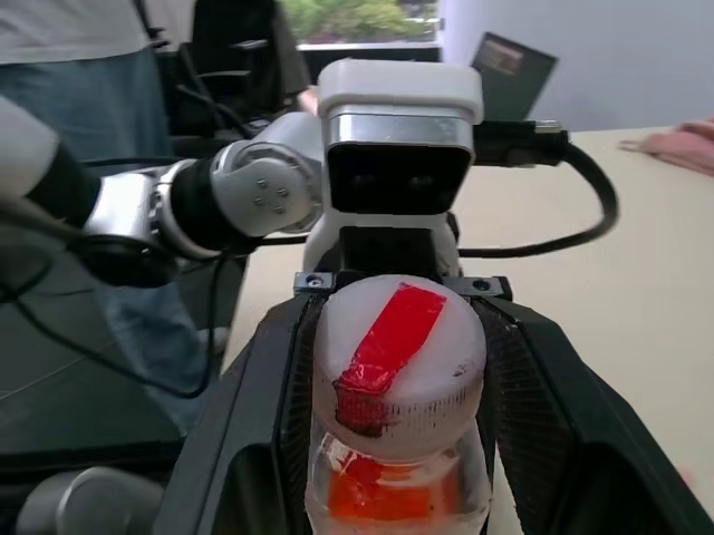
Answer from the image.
A gripper closing on the white cap at [430, 404] needs an opening of about 3.4 centimetres.
The white cap at [430, 404] has a depth from the camera of 8.3 centimetres.
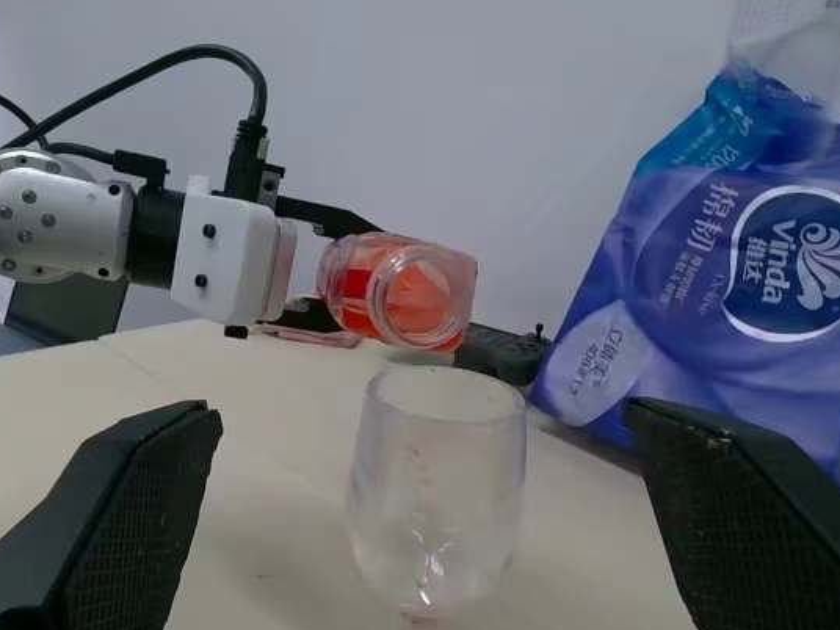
A gripper closing on the bottle needs an opening of about 4.2 centimetres.
The bottle has a depth from the camera of 24.2 centimetres.
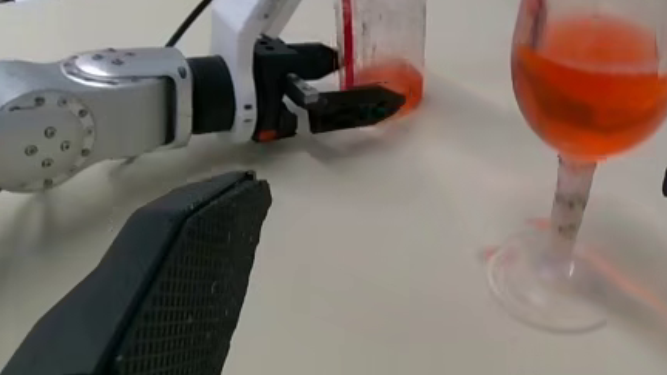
A gripper closing on the drink at [592, 90] needs an opening of about 5.7 centimetres.
The drink at [592, 90] has a depth from the camera of 22.2 centimetres.
